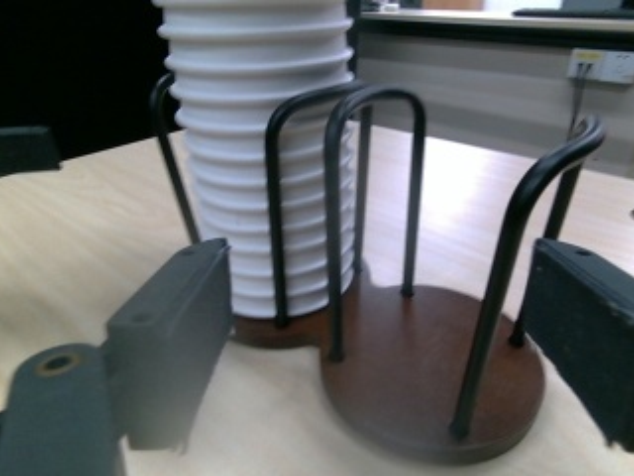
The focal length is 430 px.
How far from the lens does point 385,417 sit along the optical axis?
178mm

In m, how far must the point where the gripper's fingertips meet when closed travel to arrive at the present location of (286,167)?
0.094

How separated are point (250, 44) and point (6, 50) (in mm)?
1093

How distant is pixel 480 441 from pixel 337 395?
0.061m

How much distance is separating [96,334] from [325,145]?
0.581 feet

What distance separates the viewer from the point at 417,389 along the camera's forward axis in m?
0.189

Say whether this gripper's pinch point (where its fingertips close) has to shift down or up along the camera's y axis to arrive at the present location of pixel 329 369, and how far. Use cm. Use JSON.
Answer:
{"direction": "down", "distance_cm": 5.5}

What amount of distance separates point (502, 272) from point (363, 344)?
0.106m

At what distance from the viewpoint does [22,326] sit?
0.256 meters

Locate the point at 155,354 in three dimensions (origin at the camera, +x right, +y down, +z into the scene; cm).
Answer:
(-2.3, 1.6, 6.2)

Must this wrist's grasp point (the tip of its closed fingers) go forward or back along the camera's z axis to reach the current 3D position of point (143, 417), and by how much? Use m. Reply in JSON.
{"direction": "back", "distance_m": 0.046}

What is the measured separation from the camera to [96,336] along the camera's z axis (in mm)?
246

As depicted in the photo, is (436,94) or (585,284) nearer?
(585,284)

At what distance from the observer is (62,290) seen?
28.5 centimetres

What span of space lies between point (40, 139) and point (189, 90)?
0.100m

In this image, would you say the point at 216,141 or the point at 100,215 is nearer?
the point at 216,141

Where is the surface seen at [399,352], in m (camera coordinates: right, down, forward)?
(0.040, 0.056, 0.209)

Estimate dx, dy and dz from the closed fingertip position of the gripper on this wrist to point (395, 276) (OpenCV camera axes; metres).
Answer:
(0.037, 0.019, 0.172)

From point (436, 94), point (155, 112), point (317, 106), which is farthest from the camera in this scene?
point (436, 94)

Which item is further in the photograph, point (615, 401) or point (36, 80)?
point (36, 80)

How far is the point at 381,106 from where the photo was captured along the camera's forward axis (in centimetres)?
168.3

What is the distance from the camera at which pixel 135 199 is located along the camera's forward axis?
15.98 inches

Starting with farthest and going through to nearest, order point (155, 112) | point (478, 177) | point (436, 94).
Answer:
point (436, 94), point (478, 177), point (155, 112)

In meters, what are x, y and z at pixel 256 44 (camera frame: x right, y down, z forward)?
(-0.023, -0.076, 0.170)

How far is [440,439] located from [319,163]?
127mm

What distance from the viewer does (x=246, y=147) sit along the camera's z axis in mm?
188

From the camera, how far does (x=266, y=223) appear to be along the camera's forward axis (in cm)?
20.6
